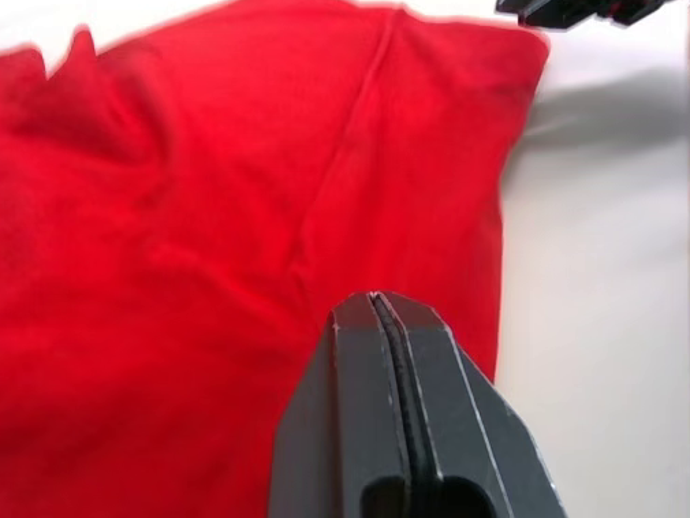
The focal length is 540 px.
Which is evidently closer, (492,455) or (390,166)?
(492,455)

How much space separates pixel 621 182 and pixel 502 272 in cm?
10.3

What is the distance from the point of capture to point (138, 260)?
17.9 cm

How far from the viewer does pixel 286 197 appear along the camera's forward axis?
0.699 ft

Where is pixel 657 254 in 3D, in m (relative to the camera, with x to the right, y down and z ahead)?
(0.126, -0.002, 0.223)

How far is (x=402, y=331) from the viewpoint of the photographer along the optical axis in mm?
75

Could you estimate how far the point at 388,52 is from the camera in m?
0.33

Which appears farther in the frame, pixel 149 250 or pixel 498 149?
pixel 498 149

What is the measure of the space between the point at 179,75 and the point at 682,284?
0.828 ft

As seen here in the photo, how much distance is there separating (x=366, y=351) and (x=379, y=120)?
0.680ft

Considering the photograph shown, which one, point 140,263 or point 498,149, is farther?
point 498,149

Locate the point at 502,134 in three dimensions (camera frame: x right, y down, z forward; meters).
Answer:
(0.075, -0.060, 0.264)

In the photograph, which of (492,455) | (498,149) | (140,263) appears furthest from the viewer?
(498,149)

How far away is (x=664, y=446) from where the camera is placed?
157 mm

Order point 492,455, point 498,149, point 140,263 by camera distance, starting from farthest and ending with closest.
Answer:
point 498,149 → point 140,263 → point 492,455

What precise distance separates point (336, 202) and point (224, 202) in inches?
1.71

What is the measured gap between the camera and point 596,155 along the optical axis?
0.27 meters

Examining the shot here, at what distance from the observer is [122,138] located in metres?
0.23

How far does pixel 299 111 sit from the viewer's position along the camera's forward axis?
264mm

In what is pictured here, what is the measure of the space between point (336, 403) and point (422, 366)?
0.041 ft

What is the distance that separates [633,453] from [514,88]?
0.21 metres

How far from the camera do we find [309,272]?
181 millimetres

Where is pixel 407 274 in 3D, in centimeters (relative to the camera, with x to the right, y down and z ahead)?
(2.1, 0.5, 18.5)
